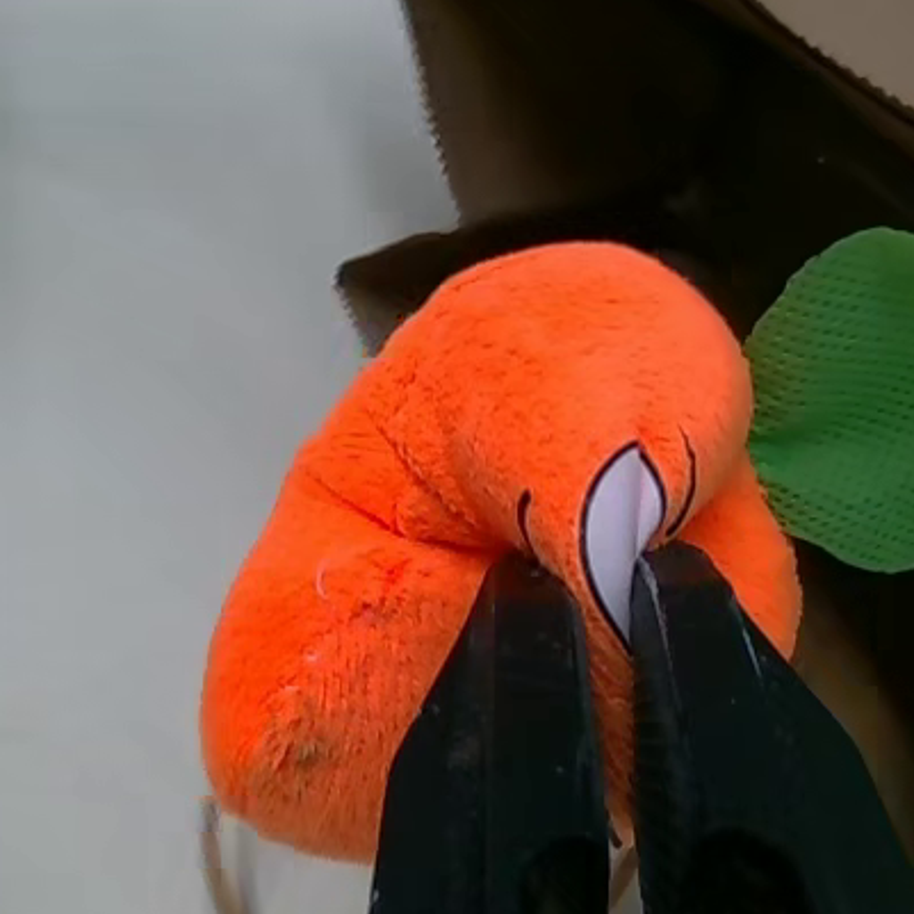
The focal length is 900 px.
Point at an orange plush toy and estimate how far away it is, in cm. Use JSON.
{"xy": [555, 415], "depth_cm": 9.2}
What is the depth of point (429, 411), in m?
0.105
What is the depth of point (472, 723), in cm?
6.8
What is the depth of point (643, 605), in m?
0.080
